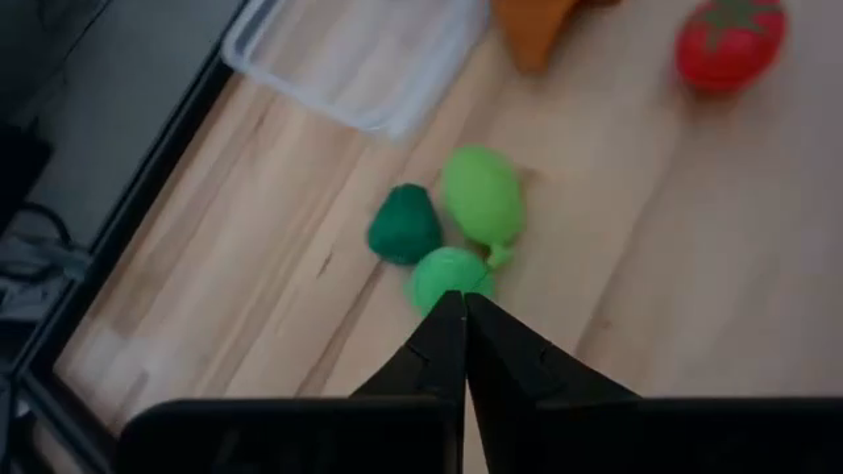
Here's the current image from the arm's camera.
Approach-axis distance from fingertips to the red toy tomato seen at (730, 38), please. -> 163 millimeters
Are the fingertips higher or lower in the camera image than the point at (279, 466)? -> higher
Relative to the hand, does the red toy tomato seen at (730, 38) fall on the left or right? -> right
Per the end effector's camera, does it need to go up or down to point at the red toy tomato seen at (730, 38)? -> up
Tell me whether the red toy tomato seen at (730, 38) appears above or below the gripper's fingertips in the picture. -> above
